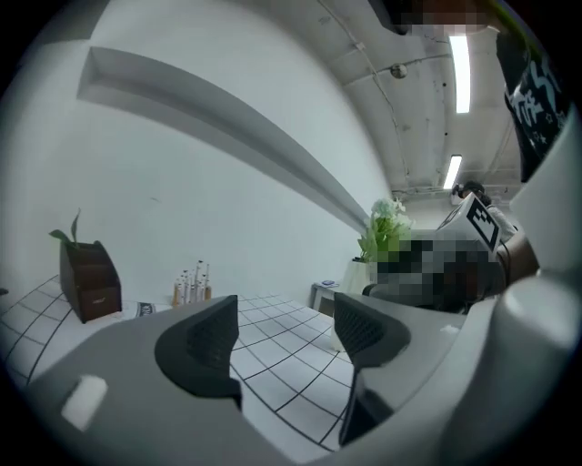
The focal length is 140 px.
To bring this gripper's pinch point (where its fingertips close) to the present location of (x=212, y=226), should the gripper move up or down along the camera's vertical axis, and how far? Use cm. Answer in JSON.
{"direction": "up", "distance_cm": 7.2}

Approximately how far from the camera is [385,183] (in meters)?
2.34

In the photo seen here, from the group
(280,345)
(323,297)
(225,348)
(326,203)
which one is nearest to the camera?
(225,348)

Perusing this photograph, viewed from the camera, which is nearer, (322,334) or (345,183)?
(322,334)

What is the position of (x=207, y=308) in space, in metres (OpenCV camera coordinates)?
(-0.043, 0.042, 0.062)

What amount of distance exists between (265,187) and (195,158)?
349mm

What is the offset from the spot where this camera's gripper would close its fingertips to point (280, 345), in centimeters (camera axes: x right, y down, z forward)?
(-2.5, 19.4, 13.5)

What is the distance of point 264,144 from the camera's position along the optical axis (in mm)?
642

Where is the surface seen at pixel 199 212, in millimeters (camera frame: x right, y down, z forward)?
(-341, -70, 471)

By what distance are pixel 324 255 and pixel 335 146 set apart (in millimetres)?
836

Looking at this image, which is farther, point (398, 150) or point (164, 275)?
point (398, 150)

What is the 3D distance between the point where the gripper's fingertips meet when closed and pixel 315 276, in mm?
944

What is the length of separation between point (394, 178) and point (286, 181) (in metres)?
3.44

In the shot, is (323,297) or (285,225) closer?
(285,225)

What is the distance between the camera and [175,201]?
0.41 m

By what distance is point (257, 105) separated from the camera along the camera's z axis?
1.453ft

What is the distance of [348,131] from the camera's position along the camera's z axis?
43.85 inches

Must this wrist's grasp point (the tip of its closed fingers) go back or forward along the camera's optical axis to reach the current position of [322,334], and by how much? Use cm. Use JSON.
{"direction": "forward", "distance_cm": 20.3}

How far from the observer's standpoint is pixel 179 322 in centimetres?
4.2

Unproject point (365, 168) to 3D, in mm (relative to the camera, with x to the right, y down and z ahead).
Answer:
(875, -709, 1375)

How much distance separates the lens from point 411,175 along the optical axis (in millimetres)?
2358

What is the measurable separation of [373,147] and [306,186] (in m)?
1.95

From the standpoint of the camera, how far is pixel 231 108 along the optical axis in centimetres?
43.2

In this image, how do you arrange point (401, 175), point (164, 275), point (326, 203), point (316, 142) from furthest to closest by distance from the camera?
1. point (401, 175)
2. point (326, 203)
3. point (316, 142)
4. point (164, 275)

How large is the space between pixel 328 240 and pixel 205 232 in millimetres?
903

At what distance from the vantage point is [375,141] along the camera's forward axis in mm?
2009

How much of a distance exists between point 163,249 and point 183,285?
0.643 feet
